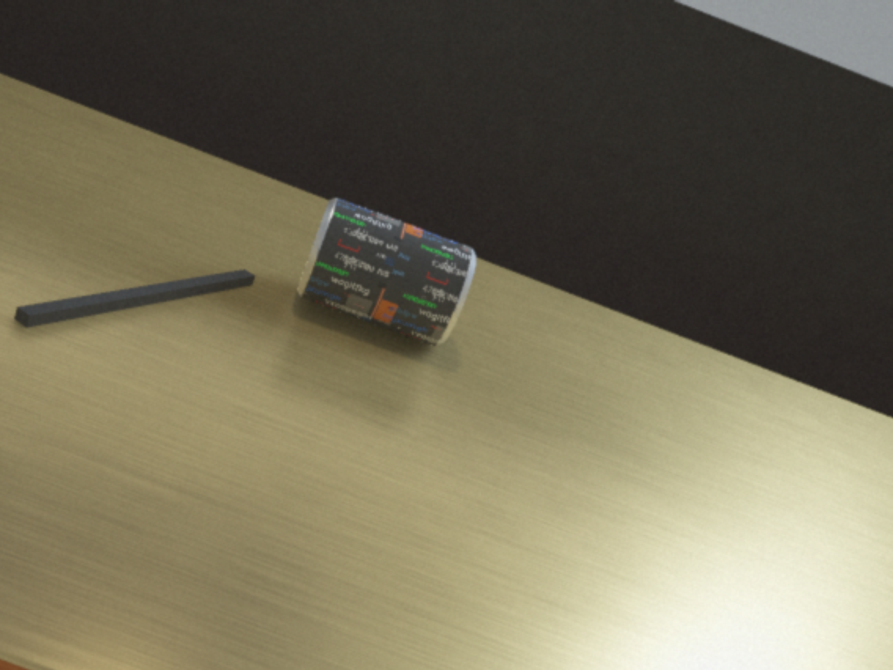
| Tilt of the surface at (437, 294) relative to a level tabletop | 76° |
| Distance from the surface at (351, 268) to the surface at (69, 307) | 20 centimeters |
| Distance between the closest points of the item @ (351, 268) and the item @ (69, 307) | 3 centimeters |
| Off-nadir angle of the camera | 71° |
